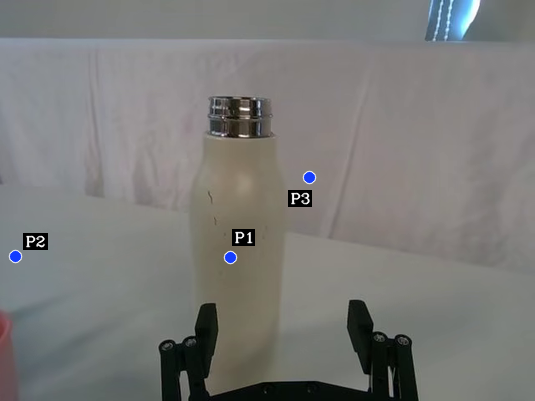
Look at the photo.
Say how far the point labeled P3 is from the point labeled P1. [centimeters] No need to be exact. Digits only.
39
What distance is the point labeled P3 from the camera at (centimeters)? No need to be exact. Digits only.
58
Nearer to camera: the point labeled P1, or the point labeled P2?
point labeled P1
